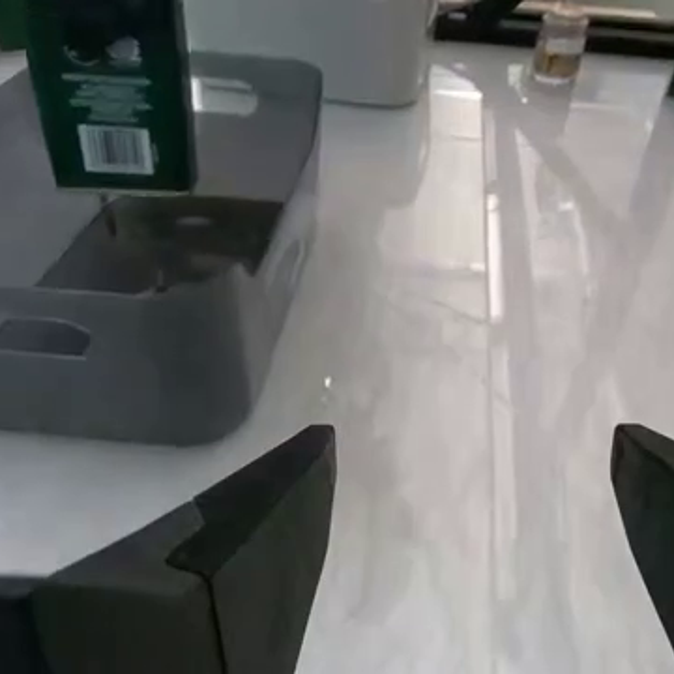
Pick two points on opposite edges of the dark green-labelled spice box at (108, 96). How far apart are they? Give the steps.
True size ≈ 6.2 cm
Opposite edges: (34, 96), (191, 96)
Apparent size = 191 − 34 = 157 px
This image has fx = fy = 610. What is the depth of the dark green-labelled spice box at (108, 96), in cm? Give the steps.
Depth = focal length × true size ÷ apparent size = 610 × 6.2 ÷ 157 = 24.1 cm
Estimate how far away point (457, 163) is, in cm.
41.7
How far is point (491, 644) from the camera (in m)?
0.190
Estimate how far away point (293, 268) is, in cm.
29.0
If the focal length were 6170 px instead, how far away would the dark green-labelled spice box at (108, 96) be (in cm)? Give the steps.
Depth = focal length × true size ÷ apparent size = 6170 × 6.2 ÷ 157 = 243.7 cm
